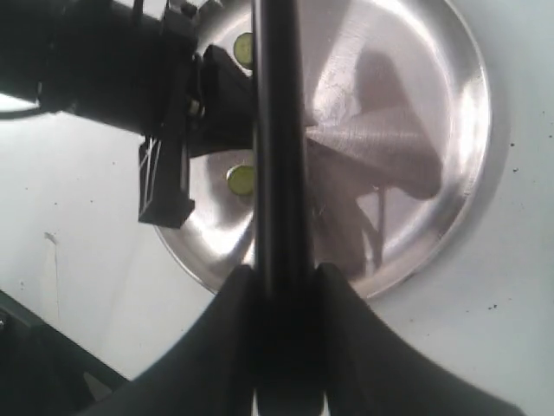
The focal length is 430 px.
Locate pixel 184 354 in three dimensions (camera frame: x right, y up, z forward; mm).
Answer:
(-17, -31, 80)

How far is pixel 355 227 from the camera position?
289 mm

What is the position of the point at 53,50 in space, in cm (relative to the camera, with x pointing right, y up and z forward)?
(-10.3, 6.5, 19.9)

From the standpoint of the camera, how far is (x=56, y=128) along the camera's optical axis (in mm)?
421

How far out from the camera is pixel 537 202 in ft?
0.826

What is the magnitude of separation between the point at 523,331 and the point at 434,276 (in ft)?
0.179

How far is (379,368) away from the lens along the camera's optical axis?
2.83 inches

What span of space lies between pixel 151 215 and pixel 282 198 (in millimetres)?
140

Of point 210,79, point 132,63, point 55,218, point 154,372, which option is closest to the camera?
point 154,372

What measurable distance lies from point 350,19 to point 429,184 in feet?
0.440

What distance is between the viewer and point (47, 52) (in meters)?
0.199

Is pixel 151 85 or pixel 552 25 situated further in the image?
pixel 552 25

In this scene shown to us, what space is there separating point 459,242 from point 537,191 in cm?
5.3

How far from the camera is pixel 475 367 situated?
0.829ft

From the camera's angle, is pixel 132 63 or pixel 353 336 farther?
pixel 132 63

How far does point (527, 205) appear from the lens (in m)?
0.253

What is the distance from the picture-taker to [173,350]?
0.270 ft

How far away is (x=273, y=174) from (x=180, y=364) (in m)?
0.051

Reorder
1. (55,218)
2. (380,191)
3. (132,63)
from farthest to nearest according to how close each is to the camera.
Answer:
(55,218)
(380,191)
(132,63)

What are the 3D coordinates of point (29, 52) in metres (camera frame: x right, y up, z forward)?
(-0.112, 0.063, 0.196)

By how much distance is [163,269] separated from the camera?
349 millimetres

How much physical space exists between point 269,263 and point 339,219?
0.196m
